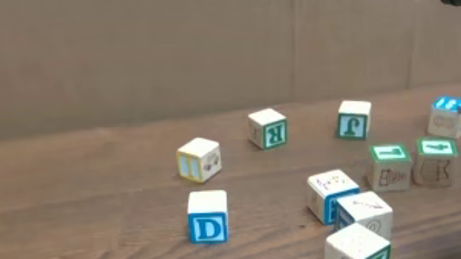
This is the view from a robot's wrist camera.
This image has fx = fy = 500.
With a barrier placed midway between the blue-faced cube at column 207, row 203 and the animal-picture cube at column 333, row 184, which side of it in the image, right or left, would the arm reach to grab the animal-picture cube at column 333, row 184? Right.
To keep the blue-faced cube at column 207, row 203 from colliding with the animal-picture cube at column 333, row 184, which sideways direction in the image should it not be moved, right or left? Right.
